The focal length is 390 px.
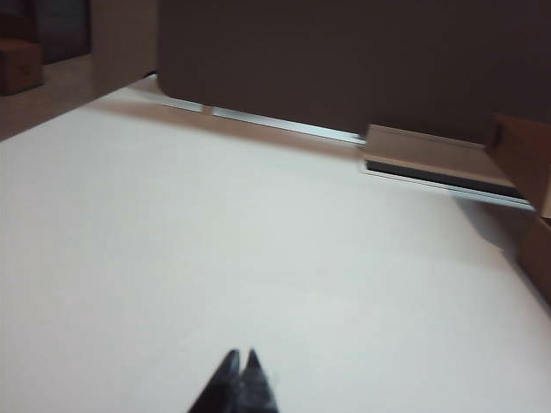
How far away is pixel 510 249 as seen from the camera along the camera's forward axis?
1.666ft

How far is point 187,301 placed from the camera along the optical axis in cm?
33.7

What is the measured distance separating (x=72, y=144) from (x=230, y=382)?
583mm

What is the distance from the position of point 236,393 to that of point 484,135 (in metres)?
0.776

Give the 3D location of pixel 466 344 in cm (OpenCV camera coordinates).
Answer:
(16.7, 12.0, 34.4)

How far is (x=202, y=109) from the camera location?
786mm

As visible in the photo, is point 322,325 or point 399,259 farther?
point 399,259

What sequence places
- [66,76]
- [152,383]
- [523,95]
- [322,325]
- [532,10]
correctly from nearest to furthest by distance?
1. [152,383]
2. [322,325]
3. [532,10]
4. [523,95]
5. [66,76]

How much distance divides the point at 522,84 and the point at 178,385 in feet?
2.367

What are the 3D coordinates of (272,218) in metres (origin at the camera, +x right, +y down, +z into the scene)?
(-0.004, 0.014, 0.481)

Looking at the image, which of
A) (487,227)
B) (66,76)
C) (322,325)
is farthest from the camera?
(66,76)

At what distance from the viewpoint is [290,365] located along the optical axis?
29.6 centimetres

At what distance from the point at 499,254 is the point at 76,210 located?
49.8 centimetres

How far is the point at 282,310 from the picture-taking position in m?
0.344

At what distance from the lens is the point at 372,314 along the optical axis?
0.359m

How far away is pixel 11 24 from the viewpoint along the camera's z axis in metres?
2.464

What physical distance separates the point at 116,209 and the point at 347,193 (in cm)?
31.2

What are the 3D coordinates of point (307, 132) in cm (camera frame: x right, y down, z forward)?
(6.4, -14.9, 78.9)

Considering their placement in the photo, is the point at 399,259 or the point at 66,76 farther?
the point at 66,76

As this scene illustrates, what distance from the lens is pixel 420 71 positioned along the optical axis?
693 millimetres

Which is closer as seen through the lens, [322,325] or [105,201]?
[322,325]

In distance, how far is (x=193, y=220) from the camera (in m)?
0.449

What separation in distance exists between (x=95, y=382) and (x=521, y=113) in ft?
2.515
